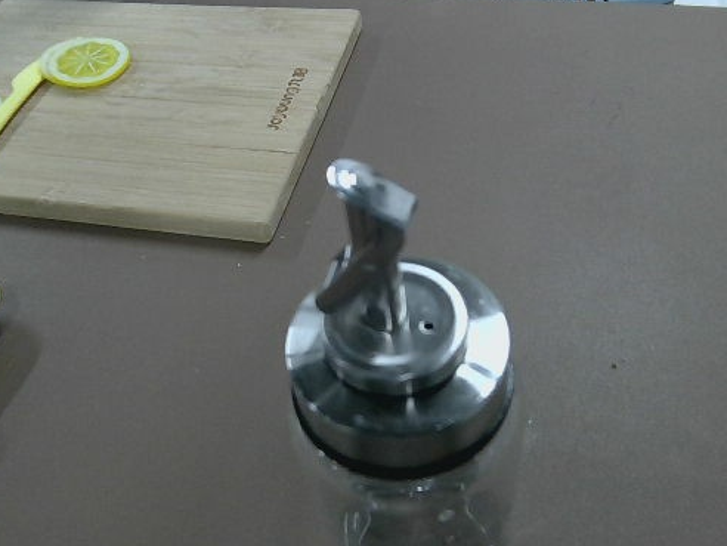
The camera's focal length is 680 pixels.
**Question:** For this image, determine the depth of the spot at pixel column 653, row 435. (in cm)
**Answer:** About 30.5 centimetres

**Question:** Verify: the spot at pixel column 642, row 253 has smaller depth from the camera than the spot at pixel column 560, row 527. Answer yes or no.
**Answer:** No

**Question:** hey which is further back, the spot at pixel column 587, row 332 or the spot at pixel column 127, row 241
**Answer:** The spot at pixel column 127, row 241

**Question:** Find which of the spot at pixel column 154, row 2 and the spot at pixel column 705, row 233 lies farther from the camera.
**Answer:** The spot at pixel column 154, row 2

